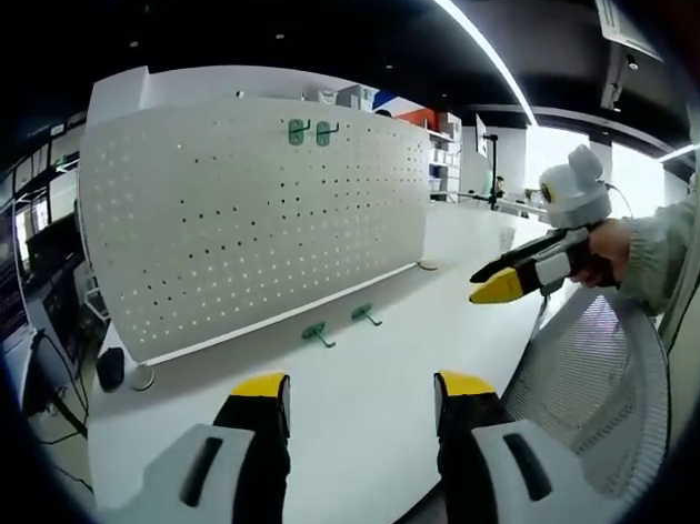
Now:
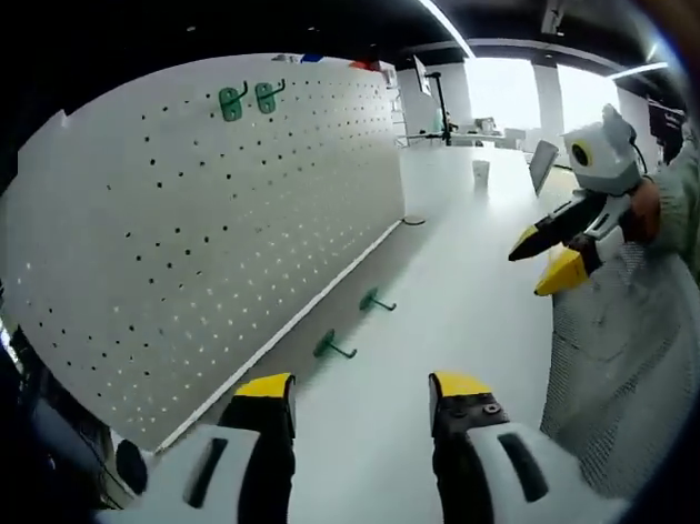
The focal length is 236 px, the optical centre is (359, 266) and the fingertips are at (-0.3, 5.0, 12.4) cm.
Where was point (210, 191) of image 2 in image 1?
[262, 192]
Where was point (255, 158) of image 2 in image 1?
[305, 177]
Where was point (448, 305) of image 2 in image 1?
[425, 333]
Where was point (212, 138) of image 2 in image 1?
[277, 153]
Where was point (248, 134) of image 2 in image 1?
[304, 158]
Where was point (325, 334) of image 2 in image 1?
[316, 324]
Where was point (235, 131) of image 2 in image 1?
[294, 153]
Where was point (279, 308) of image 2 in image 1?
[288, 295]
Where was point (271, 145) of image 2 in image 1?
[320, 171]
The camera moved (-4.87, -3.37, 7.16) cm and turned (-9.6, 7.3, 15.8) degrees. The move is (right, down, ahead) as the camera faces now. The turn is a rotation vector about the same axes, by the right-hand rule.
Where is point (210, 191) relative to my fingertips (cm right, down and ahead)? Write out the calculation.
Match in image 1: (262, 192)
Lens distortion: too large to triangulate
Depth ≈ 20.5 cm
Right of the camera ≈ -15.9 cm
Down from the camera ≈ -7.9 cm
Offset = (right, down, depth) - fingertips = (-15.9, -7.9, 20.5) - (-0.3, 5.0, 12.4) = (-15.6, -12.9, 8.1) cm
Is that point where the fingertips would close? no
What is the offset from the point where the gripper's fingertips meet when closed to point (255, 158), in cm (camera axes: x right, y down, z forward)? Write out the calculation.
Match in image 1: (305, 177)
Lens distortion: too large to triangulate
Depth ≈ 23.8 cm
Right of the camera ≈ -12.4 cm
Down from the camera ≈ -12.8 cm
Offset = (right, down, depth) - fingertips = (-12.4, -12.8, 23.8) - (-0.3, 5.0, 12.4) = (-12.1, -17.8, 11.4) cm
Is that point where the fingertips would close? no
